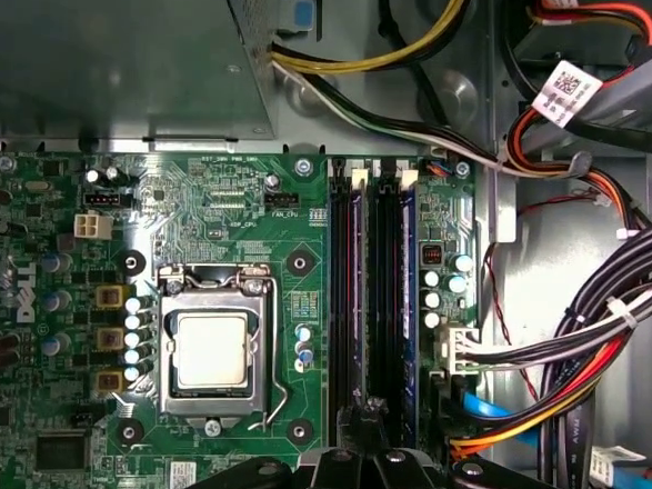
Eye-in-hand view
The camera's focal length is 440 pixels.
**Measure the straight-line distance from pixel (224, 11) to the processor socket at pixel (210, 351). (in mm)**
About 136 mm.

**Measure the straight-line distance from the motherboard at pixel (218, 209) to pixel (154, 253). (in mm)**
About 34 mm.

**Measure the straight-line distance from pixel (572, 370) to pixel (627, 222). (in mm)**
About 61 mm.

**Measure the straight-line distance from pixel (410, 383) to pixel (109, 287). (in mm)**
About 134 mm.

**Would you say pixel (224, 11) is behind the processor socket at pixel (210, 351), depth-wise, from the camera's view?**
No.

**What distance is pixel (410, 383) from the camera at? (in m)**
About 0.176 m.

